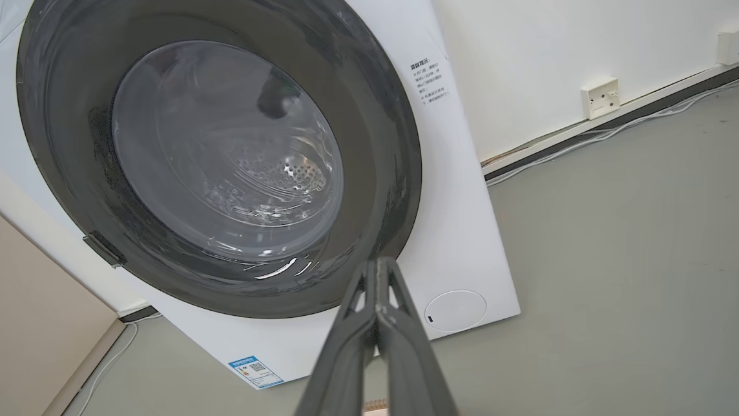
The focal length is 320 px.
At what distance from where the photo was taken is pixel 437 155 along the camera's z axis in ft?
1.247

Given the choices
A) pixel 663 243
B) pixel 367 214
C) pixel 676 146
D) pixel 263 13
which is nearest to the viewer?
pixel 263 13

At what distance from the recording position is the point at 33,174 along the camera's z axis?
15.99 inches

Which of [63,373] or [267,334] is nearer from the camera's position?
[267,334]

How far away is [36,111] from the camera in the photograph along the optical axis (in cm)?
34.7

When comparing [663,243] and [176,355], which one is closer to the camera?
[663,243]

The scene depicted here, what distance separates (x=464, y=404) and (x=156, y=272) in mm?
505

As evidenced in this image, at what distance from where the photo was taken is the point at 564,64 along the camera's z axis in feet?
2.612

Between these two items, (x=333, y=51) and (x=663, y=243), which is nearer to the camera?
(x=333, y=51)

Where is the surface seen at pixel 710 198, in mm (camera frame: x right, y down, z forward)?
(667, -19, 581)

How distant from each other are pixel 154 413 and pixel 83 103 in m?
0.755

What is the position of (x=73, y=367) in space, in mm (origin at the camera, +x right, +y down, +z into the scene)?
(-922, 498, 934)

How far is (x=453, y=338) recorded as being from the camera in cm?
57.5

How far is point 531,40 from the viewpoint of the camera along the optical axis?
2.504 ft

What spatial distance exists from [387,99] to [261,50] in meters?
0.134

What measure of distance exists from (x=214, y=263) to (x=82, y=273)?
3.117ft

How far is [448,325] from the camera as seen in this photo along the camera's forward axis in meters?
0.539

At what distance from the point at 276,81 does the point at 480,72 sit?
24.49 inches

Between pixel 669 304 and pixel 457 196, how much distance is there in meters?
0.395

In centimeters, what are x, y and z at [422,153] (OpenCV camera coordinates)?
(6.3, -6.4, 37.7)

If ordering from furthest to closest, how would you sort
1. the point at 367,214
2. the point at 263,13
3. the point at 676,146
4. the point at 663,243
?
the point at 676,146
the point at 663,243
the point at 367,214
the point at 263,13

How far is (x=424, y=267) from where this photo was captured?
472 mm

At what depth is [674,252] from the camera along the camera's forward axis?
1.746 ft
